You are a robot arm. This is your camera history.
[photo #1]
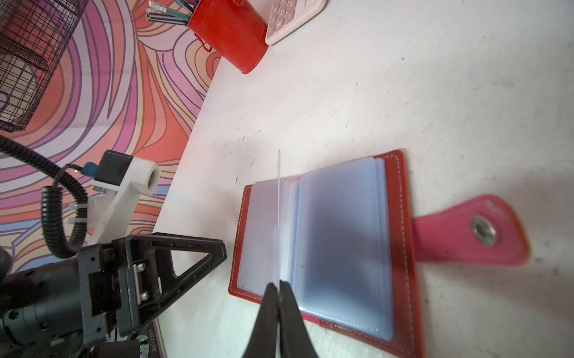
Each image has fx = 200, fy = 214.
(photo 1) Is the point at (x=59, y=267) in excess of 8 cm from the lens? yes
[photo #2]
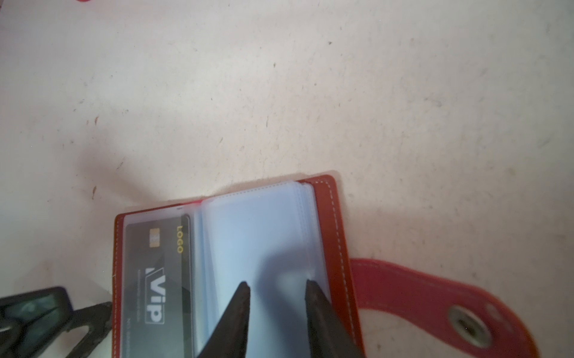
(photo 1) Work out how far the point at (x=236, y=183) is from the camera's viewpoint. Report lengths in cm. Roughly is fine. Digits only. 28
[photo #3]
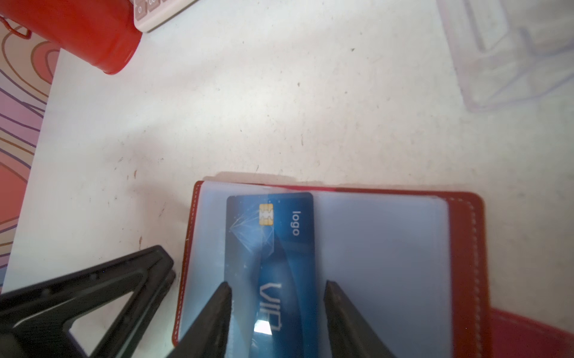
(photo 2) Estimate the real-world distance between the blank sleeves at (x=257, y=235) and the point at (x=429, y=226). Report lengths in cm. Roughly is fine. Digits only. 8
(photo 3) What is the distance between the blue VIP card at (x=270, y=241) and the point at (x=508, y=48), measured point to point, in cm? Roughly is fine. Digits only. 14
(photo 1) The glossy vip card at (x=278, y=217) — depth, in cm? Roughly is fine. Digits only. 18
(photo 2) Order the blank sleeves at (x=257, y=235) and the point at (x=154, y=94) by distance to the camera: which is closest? blank sleeves at (x=257, y=235)
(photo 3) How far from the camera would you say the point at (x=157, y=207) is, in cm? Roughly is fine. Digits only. 17
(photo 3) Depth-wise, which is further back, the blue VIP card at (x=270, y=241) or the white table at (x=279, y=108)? white table
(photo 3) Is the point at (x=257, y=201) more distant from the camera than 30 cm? no
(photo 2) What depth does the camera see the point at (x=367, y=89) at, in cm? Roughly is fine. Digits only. 11
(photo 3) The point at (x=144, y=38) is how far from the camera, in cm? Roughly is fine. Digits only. 24
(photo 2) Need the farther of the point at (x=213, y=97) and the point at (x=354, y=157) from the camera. point at (x=213, y=97)
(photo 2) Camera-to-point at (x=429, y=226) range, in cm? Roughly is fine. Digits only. 9
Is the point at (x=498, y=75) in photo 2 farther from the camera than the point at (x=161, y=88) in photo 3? no
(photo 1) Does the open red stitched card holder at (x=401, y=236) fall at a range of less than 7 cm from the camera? no
